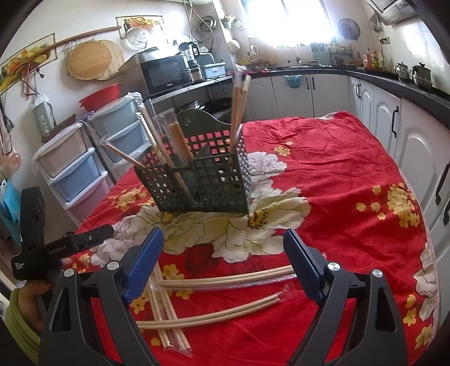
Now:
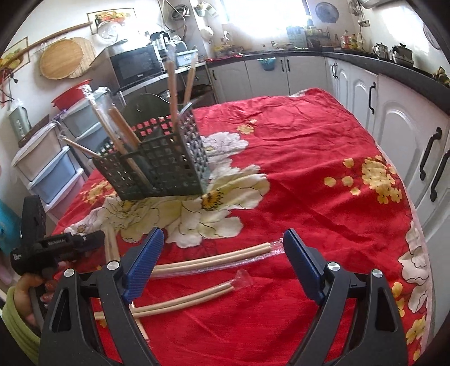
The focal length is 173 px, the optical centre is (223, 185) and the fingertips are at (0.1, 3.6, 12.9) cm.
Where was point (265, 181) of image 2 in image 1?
[307, 204]
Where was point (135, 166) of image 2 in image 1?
[181, 180]
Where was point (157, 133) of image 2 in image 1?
[206, 150]
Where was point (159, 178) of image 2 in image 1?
[207, 194]
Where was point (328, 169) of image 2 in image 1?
[359, 196]
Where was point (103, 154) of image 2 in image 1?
[145, 164]
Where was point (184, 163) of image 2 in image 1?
[235, 183]
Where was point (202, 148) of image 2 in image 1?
[248, 168]
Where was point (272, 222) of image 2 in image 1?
[312, 241]
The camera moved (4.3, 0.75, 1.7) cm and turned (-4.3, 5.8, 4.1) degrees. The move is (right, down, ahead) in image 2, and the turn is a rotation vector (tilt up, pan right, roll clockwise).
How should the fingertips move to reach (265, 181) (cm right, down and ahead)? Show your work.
Match in image 1: (307, 204)
Lens distortion: too large to triangulate
Estimated depth ≈ 22.5 cm
Right of the camera = (x − centre x) × depth ÷ focal length = (265 − 223) × 22.5 ÷ 173 = 5.5 cm
Down from the camera = (y − centre y) × depth ÷ focal length = (181 − 185) × 22.5 ÷ 173 = -0.5 cm
Offset = (right, down, depth) − fingertips = (5.5, -0.5, 22.5) − (0.1, 3.6, 12.9) = (5.4, -4.1, 9.6) cm
Between the fingers? no
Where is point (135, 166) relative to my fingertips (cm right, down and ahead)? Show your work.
Match in image 1: (181, 180)
Lens distortion: too large to triangulate
Estimated depth ≈ 23.7 cm
Right of the camera ≈ -13.3 cm
Down from the camera ≈ -2.9 cm
Offset = (right, down, depth) − fingertips = (-13.3, -2.9, 23.7) − (0.1, 3.6, 12.9) = (-13.4, -6.5, 10.8) cm
Between the fingers? no
